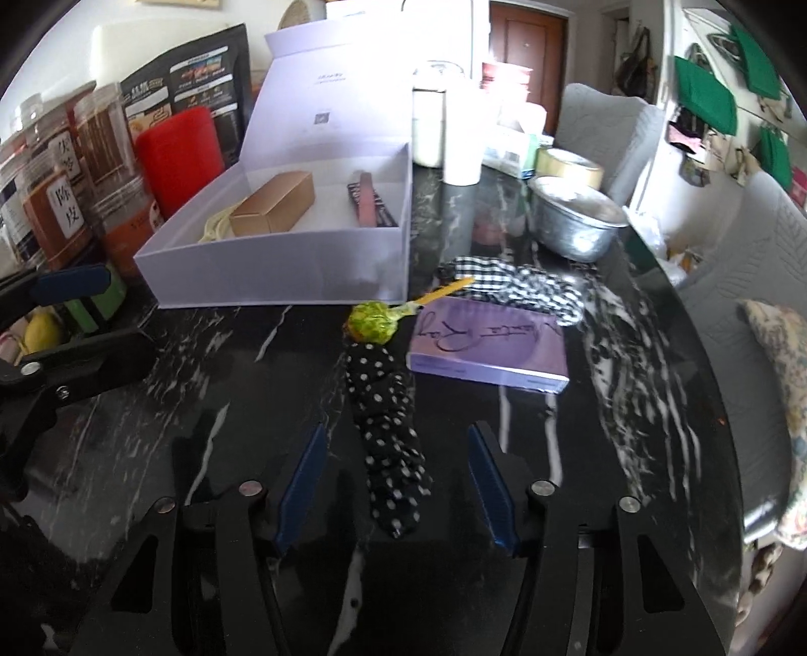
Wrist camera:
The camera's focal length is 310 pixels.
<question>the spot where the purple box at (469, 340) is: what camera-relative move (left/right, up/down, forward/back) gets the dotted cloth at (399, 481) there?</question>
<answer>right by 3.9 cm, up by 5.6 cm and forward by 5.6 cm</answer>
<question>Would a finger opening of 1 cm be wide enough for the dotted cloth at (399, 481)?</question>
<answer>nope</answer>
